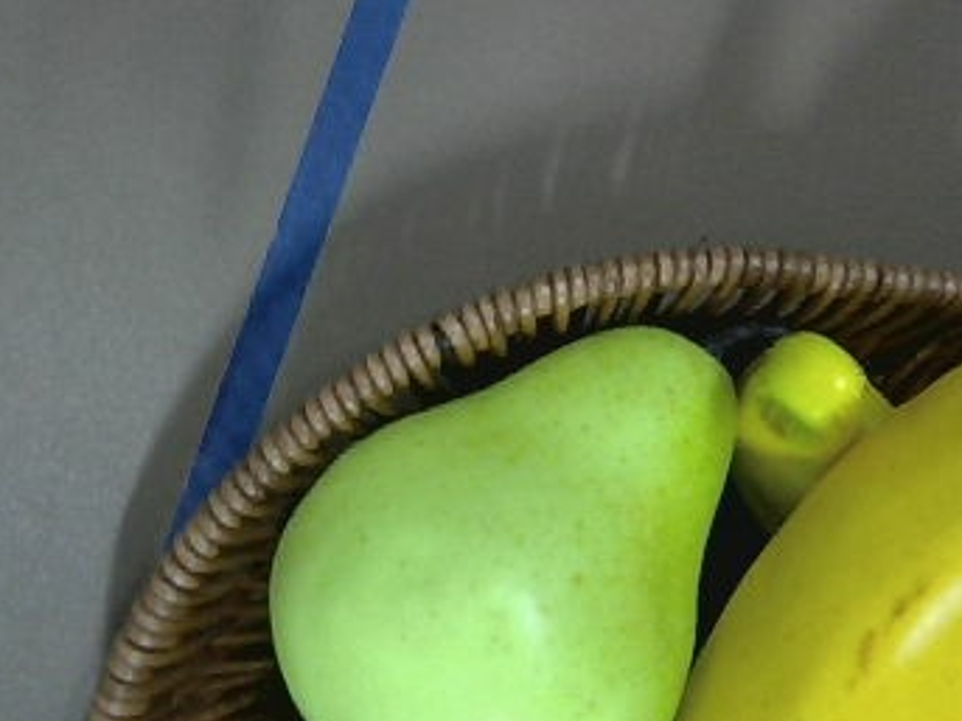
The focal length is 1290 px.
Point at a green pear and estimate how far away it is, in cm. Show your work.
Pixel: (483, 587)
Edges: (286, 527), (693, 608)
Size in pixels = √((693 − 286)² + (608 − 527)²) = 415 px
Real size ≈ 6.8 cm
Distance = focal length × real size ÷ size in pixels = 1290 × 6.8 ÷ 415 = 21.1 cm
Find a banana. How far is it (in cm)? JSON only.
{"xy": [949, 657], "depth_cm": 19.2}
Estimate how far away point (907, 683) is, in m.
0.193
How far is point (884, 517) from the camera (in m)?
0.200
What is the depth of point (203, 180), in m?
0.249
